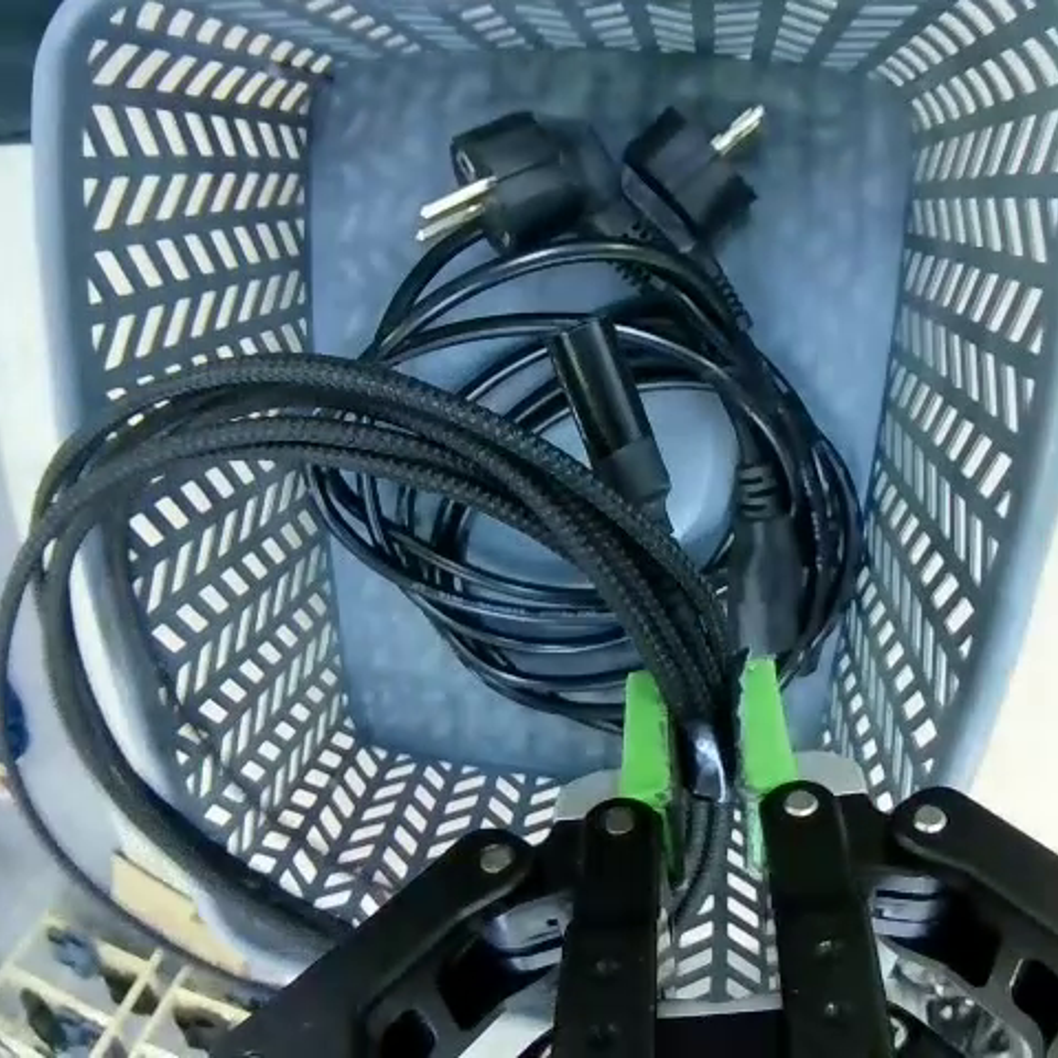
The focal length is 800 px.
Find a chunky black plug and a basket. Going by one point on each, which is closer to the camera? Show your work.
Chunky black plug: at (765, 560), depth ~ 24.3 cm
Basket: at (241, 153), depth ~ 20.8 cm
Compare the depths: 20.8 < 24.3
Closer to the camera: basket
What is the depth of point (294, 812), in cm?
29.5
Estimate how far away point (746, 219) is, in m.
0.237
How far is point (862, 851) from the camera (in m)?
0.100
